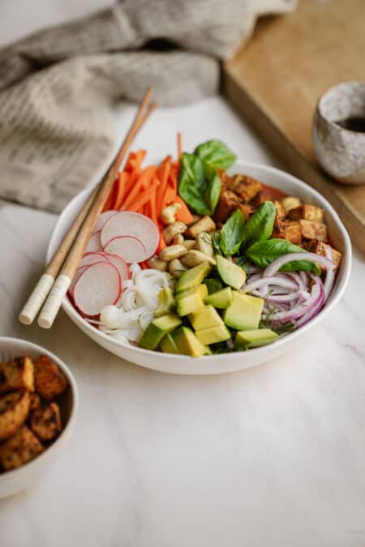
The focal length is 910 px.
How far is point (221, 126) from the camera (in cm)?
88.0
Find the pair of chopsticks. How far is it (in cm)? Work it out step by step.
Position in the image: (79, 237)
Opposite edges: (28, 324), (152, 87)
Size in the image = sqrt((152 - 28)^2 + (324 - 87)^2) = 267 px
Physical size: about 19.1 cm
Distance from the camera = focal length * physical size / size in the image = 910 * 19.1 / 267 = 65.1 cm
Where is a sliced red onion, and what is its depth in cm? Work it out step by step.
Position in the image: (298, 257)
Opposite edges: (266, 267), (331, 260)
Size in the image = sqrt((331 - 266)^2 + (267 - 260)^2) = 65 px
Physical size: about 4.6 cm
Distance from the camera = focal length * physical size / size in the image = 910 * 4.6 / 65 = 64.4 cm
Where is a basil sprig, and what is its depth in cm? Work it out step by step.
Position in the image: (276, 251)
Opposite edges: (249, 247), (319, 268)
Size in the image = sqrt((319 - 249)^2 + (268 - 247)^2) = 73 px
Physical size: about 5.3 cm
Distance from the camera = focal length * physical size / size in the image = 910 * 5.3 / 73 = 66.1 cm
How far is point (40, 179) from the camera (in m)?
0.818
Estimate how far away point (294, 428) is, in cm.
62.2
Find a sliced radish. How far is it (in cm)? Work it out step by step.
Position in the image: (132, 230)
Opposite edges: (105, 222), (159, 242)
Size in the image = sqrt((159 - 105)^2 + (242 - 222)^2) = 58 px
Physical size: about 4.3 cm
Distance from the camera = focal length * physical size / size in the image = 910 * 4.3 / 58 = 67.5 cm
